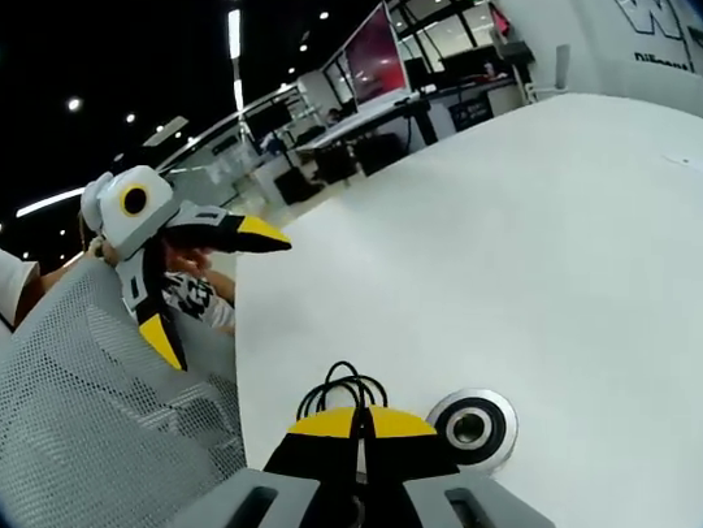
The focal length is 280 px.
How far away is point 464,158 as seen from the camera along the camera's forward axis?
1.245 ft

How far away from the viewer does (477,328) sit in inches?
5.86

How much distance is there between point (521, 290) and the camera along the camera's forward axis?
0.498 feet

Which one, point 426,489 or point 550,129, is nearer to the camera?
point 426,489

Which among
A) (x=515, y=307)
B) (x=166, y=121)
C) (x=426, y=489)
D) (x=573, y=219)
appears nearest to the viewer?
(x=426, y=489)

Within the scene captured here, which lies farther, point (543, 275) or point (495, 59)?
point (495, 59)

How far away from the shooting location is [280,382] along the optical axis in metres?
0.186

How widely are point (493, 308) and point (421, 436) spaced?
0.108 m

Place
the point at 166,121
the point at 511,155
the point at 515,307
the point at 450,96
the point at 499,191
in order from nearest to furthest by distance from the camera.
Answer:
the point at 515,307 < the point at 499,191 < the point at 511,155 < the point at 450,96 < the point at 166,121

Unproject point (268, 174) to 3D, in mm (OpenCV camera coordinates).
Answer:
(-1000, -1062, 3073)

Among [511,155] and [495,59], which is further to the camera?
[495,59]

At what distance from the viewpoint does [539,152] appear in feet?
0.938

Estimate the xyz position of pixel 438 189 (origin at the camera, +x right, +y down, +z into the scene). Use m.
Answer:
(0.108, -0.094, 0.323)

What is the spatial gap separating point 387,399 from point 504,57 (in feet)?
7.679

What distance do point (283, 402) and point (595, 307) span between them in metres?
0.209

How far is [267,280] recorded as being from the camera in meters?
0.337

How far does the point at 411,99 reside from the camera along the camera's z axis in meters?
0.485

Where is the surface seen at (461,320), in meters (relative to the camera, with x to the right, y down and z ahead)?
(0.068, 0.035, 0.159)

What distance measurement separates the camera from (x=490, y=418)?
0.089 m

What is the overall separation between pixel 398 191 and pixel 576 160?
249 mm

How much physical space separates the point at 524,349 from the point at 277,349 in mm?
185

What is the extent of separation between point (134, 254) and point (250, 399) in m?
0.161

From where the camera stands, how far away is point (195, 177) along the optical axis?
3842 millimetres
